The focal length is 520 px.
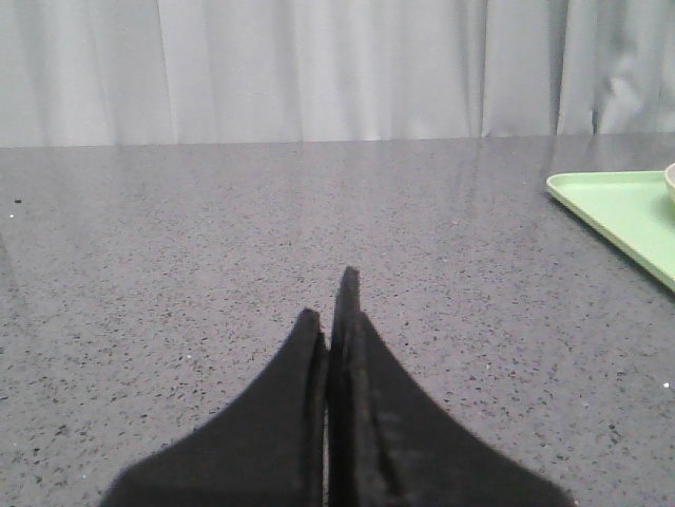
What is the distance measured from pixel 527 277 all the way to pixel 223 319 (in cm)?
19.9

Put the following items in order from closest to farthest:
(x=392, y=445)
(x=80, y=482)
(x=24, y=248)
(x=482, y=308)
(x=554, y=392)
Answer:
(x=392, y=445), (x=80, y=482), (x=554, y=392), (x=482, y=308), (x=24, y=248)

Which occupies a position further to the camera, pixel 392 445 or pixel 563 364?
pixel 563 364

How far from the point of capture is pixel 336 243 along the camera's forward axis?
0.404 meters

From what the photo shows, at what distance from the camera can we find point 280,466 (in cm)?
5.7

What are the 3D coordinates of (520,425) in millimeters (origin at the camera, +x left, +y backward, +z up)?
(-78, -222, -83)

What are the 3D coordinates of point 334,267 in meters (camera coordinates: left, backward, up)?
(0.002, -0.365, -0.027)

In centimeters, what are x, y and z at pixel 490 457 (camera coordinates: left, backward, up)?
(-1.8, -6.2, -2.7)

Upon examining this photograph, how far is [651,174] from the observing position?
514 millimetres

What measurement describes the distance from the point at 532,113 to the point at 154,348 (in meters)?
0.632

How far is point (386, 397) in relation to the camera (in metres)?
0.076

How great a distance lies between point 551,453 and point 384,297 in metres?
0.137

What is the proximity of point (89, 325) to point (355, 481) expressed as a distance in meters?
0.279

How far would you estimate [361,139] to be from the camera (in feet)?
2.454

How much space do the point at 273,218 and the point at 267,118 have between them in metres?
0.309

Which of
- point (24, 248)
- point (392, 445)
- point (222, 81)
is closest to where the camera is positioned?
point (392, 445)

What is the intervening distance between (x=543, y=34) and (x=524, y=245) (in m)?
0.428

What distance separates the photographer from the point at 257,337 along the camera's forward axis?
0.287 meters

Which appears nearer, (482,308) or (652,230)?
(482,308)

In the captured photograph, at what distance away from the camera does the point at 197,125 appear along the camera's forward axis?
0.731m

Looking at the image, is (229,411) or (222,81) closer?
(229,411)

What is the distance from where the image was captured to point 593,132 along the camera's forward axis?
758mm

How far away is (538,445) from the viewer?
21.2 centimetres
